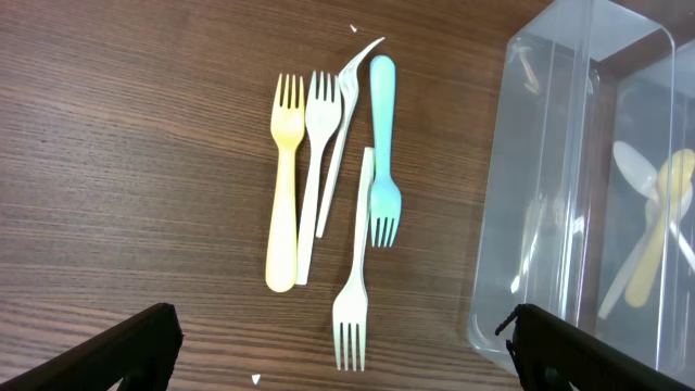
Seen from the wrist camera, the blue handle near (382, 70) is offset from the fingertips by 3 cm right.
Measured sideways from the fingers, the position of the yellow fork near (288, 109) is 5 cm left.
To line the gripper up with the container near (597, 91), it should move 26 cm right and 1 cm up.
Measured sideways from the fingers, the position of the yellow spoon near (637, 289) is 28 cm right.
The white fork near (351, 300) is located 17 cm from the end effector's fingertips.
In the pointing direction, the distance still to close between the jaws and the container near (597, 91) is 30 cm.
From the fingertips, the distance to the blue fork near (384, 200) comes to 18 cm.
